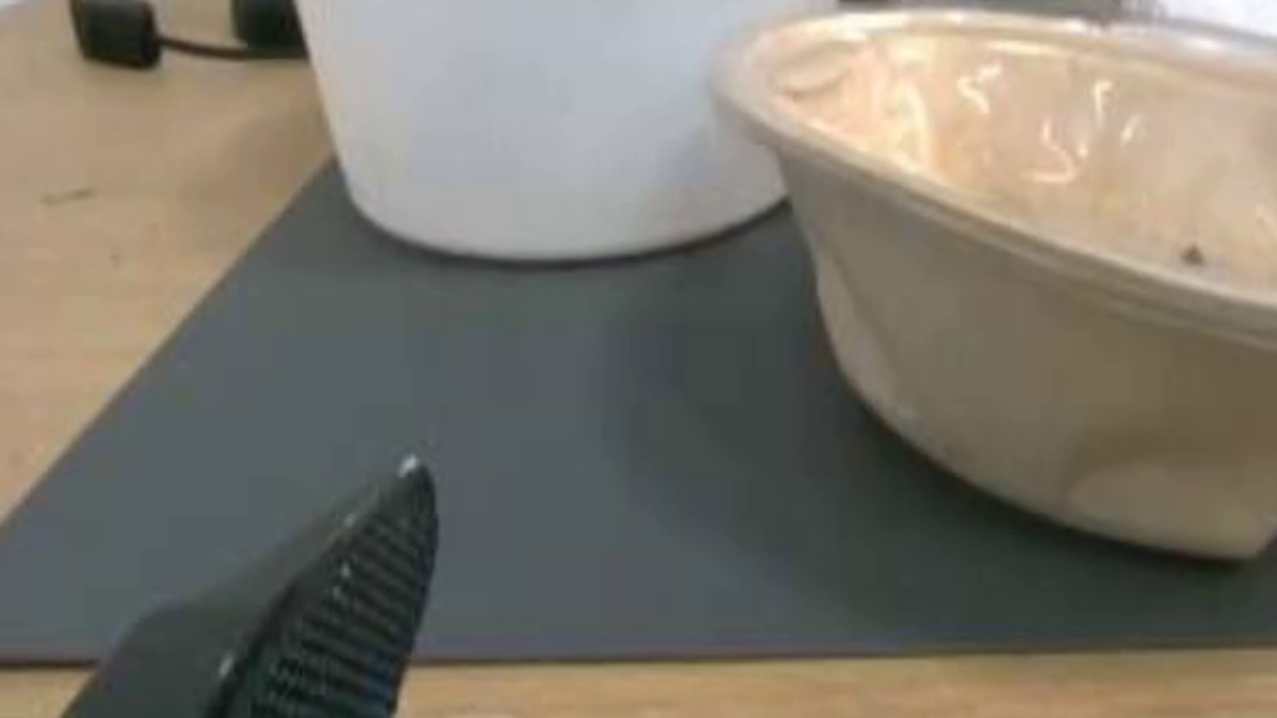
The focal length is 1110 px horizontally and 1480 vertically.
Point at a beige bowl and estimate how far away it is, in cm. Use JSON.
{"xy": [1114, 255], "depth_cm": 20.0}
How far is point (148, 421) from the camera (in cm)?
31.0
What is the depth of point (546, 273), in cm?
38.1
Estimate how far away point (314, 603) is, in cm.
9.4
